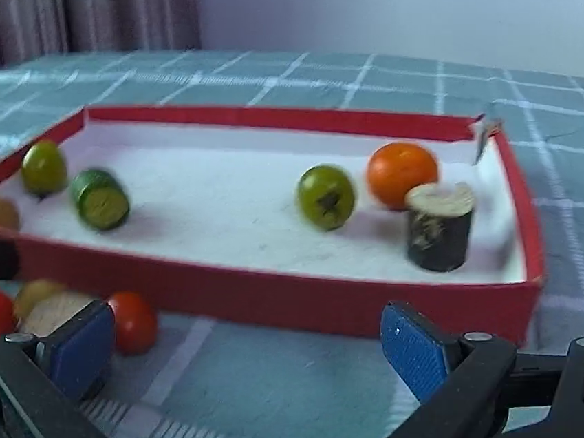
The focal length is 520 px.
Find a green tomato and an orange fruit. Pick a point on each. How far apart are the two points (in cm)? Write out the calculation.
Green tomato: pixel (325, 191), depth ~ 27.6 cm
Orange fruit: pixel (397, 169), depth ~ 29.0 cm
Gap in the image plane ~ 4.7 cm
Depth gap = 29.0 - 27.6 = 1.4 cm
Distance = sqrt(gap in the image plane**2 + depth gap**2) = sqrt(4.7**2 + 1.4**2) = 4.9 cm
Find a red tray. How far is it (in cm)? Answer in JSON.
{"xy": [214, 237], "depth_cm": 28.9}
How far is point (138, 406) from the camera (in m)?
0.183
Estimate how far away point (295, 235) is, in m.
0.287
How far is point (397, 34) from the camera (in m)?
1.161
